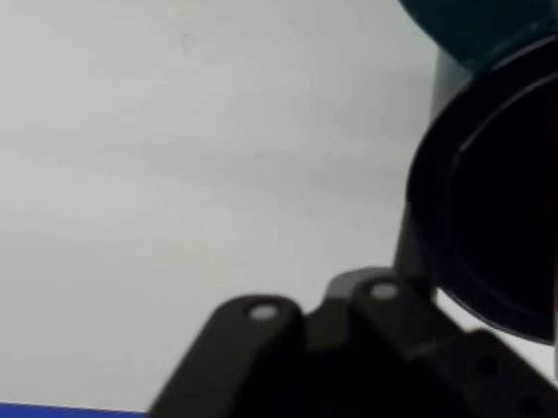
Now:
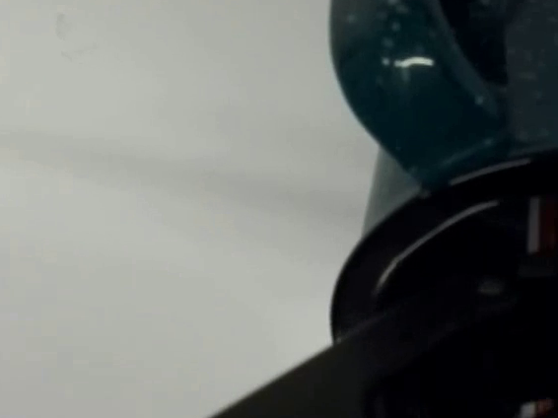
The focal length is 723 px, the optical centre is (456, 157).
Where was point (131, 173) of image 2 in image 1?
[253, 165]
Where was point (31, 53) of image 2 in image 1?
[156, 70]
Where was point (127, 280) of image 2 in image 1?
[261, 264]
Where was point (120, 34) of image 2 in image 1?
[228, 40]
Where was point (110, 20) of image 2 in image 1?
[218, 29]
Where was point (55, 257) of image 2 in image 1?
[198, 251]
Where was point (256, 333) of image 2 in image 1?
hidden
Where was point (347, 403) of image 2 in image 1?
on the gripper
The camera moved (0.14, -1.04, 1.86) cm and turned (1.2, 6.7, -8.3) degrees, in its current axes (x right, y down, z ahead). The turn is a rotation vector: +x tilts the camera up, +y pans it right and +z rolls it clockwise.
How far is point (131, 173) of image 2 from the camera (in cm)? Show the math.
In image 1: (253, 165)
Lens distortion: small
Corrected for the turn = (253, 165) rotated by (-1.2, -6.7, 8.3) degrees = (158, 144)
Parallax in y = 144 - 173 = -29 px
Pixels from centre = 144 - 157 = -13 px
Depth = (focal length * move down - pixels from centre * move ahead) / parallax = (723 * (-1.04) - (-13) * 1.86) / (-29) = (-751.92 - (-24.18)) / (-29) = -727.74 / (-29) = 25.1 cm
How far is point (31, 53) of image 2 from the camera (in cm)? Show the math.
In image 1: (156, 70)
Lens distortion: small
Corrected for the turn = (156, 70) rotated by (-1.2, -6.7, 8.3) degrees = (69, 30)
Parallax in x = 69 - 31 = 38 px
Pixels from centre = 69 - 456 = -387 px
Depth = (focal length * move right - pixels from centre * move ahead) / parallax = (723 * 0.14 - (-387) * 1.86) / 38 = (101.22 - (-719.82)) / 38 = 821.04 / 38 = 21.6 cm
